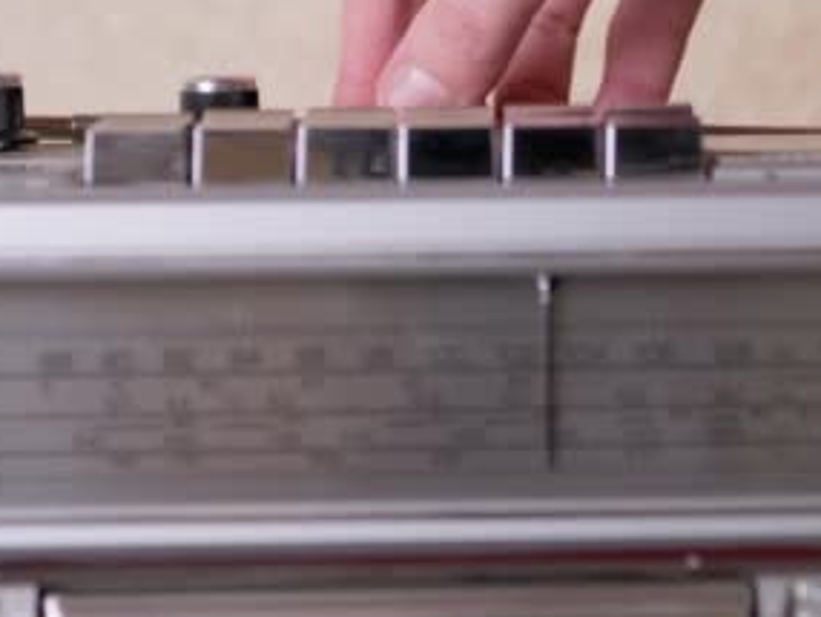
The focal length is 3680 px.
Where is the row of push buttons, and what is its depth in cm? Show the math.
Location: (394, 147)
Edge pixels: (84, 153), (698, 142)
Size in pixels = √((698 − 84)² + (153 − 142)²) = 614 px
Real size ≈ 11.0 cm
Depth = focal length × real size ÷ size in pixels = 3680 × 11.0 ÷ 614 = 65.9 cm
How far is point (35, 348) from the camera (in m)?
0.652
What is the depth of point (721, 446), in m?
0.655
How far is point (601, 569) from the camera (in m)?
0.653
